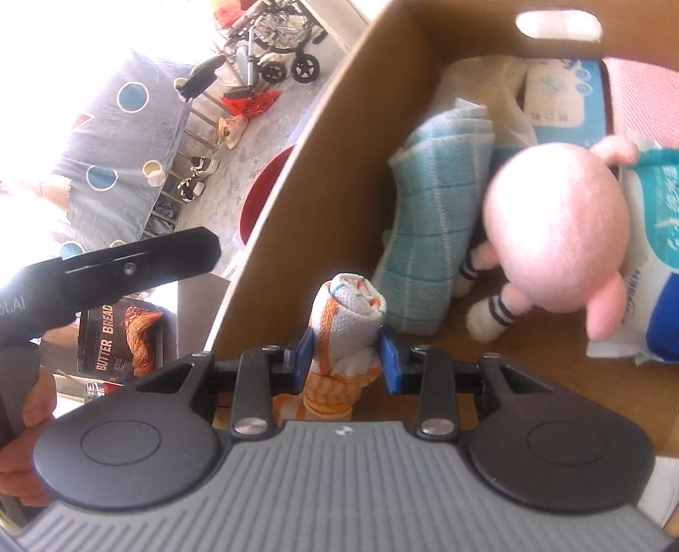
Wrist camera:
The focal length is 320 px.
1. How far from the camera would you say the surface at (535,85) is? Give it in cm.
Its depth is about 21 cm.
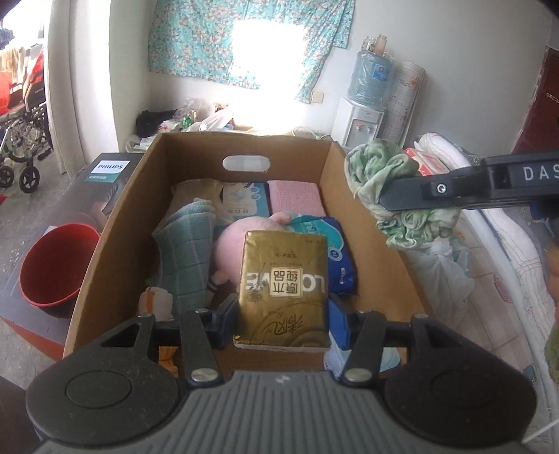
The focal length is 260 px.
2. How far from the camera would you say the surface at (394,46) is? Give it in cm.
Its depth is about 139 cm.
